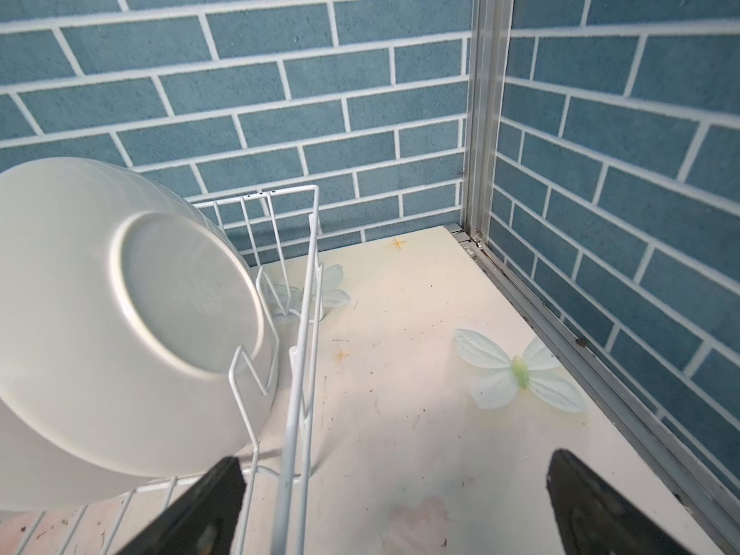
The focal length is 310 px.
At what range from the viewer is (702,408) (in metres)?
0.211

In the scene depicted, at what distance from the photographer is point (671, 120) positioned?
204mm

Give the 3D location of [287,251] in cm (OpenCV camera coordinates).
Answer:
(-11.9, -3.4, 47.6)

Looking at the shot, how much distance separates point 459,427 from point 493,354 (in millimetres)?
77

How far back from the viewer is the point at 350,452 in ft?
0.736

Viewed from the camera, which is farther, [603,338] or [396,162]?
[396,162]

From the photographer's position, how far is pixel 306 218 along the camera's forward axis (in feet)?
1.501

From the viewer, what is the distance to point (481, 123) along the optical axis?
1.353 feet

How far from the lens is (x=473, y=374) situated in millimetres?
261

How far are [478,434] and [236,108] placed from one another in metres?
0.398

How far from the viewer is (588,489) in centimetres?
7.1

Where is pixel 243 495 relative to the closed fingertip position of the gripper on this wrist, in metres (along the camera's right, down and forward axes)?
(-0.043, 0.007, 0.002)

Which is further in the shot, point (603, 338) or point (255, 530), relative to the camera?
point (603, 338)

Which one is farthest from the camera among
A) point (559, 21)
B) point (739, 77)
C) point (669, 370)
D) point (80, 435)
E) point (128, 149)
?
point (128, 149)

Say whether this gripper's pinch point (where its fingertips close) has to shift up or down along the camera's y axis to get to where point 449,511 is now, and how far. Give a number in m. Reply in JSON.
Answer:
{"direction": "down", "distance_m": 0.082}

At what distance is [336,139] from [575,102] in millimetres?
265

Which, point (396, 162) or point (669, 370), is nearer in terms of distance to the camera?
point (669, 370)

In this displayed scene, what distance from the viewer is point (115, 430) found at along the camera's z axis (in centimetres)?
15.0

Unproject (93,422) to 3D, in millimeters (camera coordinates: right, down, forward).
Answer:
(-122, 60, 145)

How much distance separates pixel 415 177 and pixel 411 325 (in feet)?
0.756

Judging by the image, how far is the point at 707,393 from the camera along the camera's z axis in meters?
0.207

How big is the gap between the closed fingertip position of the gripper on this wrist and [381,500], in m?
0.132

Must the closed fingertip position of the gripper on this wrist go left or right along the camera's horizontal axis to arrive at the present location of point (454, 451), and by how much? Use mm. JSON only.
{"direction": "right", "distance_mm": 55}

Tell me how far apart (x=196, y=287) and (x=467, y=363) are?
0.722ft

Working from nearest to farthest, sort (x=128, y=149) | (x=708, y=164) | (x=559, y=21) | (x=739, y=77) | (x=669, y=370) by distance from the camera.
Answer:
(x=739, y=77)
(x=708, y=164)
(x=669, y=370)
(x=559, y=21)
(x=128, y=149)

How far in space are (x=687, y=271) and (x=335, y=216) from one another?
383mm

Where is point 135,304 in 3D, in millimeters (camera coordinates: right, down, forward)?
(-123, 14, 173)
